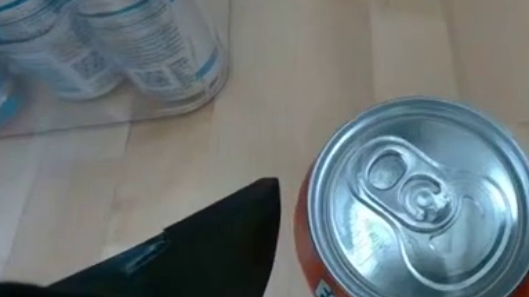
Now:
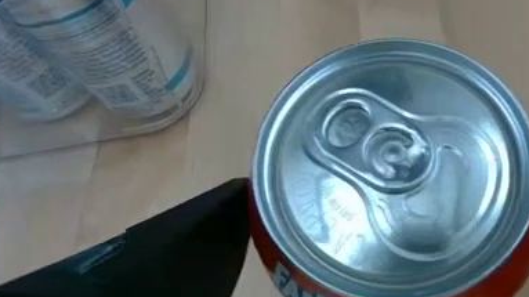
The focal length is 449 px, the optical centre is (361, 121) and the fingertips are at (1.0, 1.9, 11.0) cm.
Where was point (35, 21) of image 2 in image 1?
[94, 12]
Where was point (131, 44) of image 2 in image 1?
[172, 35]
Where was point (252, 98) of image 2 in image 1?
[272, 90]
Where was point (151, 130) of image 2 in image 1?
[179, 113]
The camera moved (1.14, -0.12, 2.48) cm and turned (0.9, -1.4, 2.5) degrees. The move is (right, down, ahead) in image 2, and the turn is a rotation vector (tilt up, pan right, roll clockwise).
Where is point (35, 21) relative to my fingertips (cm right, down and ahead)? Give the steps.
Same point in image 1: (94, 12)
Lens distortion: small
Corrected for the turn = (94, 12) rotated by (-0.9, 1.4, -2.5) degrees = (105, 32)
Parallax in x = 105 - 35 = 70 px
Pixels from centre = 105 - 361 = -256 px
Depth = (focal length * move right - pixels from centre * move ahead) / parallax = (449 * 1.14 - (-256) * 2.48) / 70 = (511.86 - (-634.88)) / 70 = 1146.74 / 70 = 16.4 cm
Right of the camera ~ -12.1 cm
Down from the camera ~ -3.7 cm
Offset = (right, down, depth) - fingertips = (-12.1, -3.7, 16.4) - (1.0, 1.9, 11.0) = (-13.1, -5.6, 5.4) cm
Between the fingers? no
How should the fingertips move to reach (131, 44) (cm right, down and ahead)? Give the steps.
Same point in image 1: (172, 35)
Lens distortion: small
Corrected for the turn = (172, 35) rotated by (-0.9, 1.4, -2.5) degrees = (182, 51)
Parallax in x = 182 - 131 = 51 px
Pixels from centre = 182 - 361 = -179 px
Depth = (focal length * move right - pixels from centre * move ahead) / parallax = (449 * 1.14 - (-179) * 2.48) / 51 = (511.86 - (-443.92)) / 51 = 955.78 / 51 = 18.7 cm
Right of the camera = (x - centre x) * depth / focal length = (131 - 361) * 18.7 / 449 = -9.6 cm
Down from the camera = (y - centre y) * depth / focal length = (44 - 121) * 18.7 / 449 = -3.2 cm
Offset = (right, down, depth) - fingertips = (-9.6, -3.2, 18.7) - (1.0, 1.9, 11.0) = (-10.6, -5.1, 7.7) cm
Between the fingers? no
